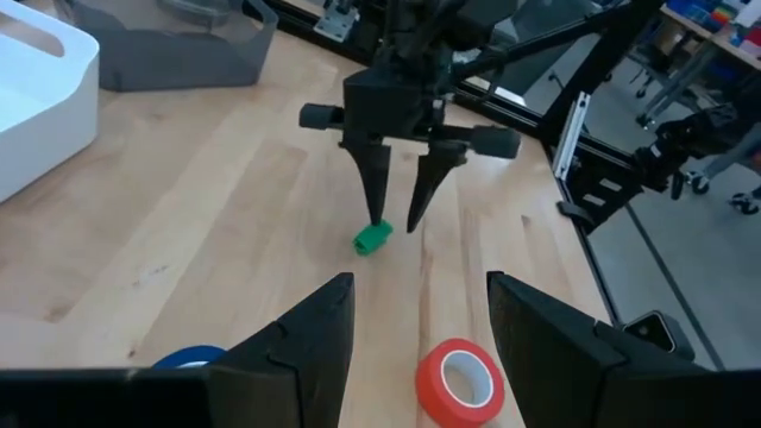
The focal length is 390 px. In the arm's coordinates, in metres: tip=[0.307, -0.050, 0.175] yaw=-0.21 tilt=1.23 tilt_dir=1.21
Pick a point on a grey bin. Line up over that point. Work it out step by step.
Grey bin: pixel (178, 43)
Where the gripper would land: below the image
Offset right in the image: about -0.185 m
Offset up in the image: about 0.326 m
Image right, in the arm's axes = (cos(yaw), sin(yaw)) = (cos(-0.21), sin(-0.21)) = (0.978, -0.208)
Image up, in the arm's axes = (-sin(yaw), cos(yaw)) = (0.208, 0.978)
Move = offset right * image right + offset up * image up = -0.185 * (0.978, -0.208) + 0.326 * (0.208, 0.978) = (-0.113, 0.357) m
New position = tip + move = (0.307, -0.050) + (-0.113, 0.357) = (0.194, 0.307) m
Length of the move = sqrt((-0.113)^2 + 0.357^2) = 0.374 m
Lined up already (within 0.02 m)? 0.374 >= 0.02, so no
